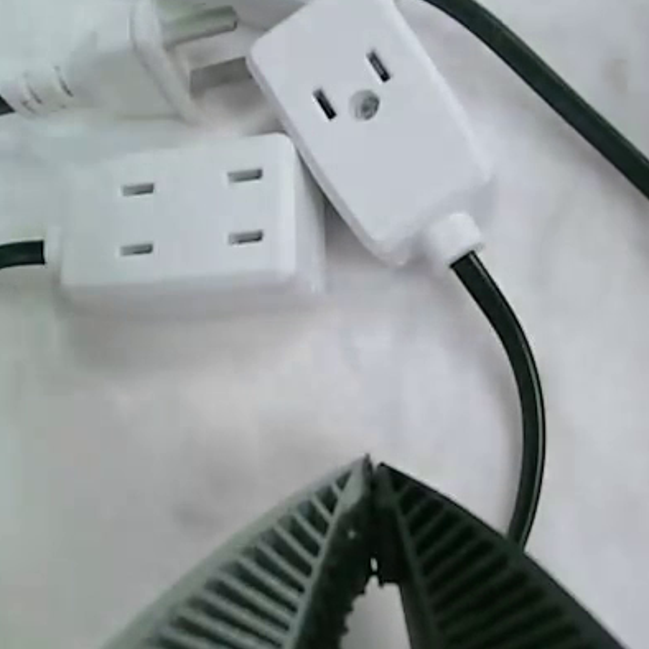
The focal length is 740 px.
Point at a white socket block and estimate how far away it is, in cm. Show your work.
Pixel: (203, 228)
Edge pixels: (48, 255), (322, 208)
Apparent size = √((322 − 48)² + (255 − 208)²) = 278 px
Real size ≈ 5.5 cm
Distance = focal length × real size ÷ apparent size = 740 × 5.5 ÷ 278 = 14.6 cm
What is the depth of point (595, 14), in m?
0.154
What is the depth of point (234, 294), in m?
0.139
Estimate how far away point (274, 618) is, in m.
0.089
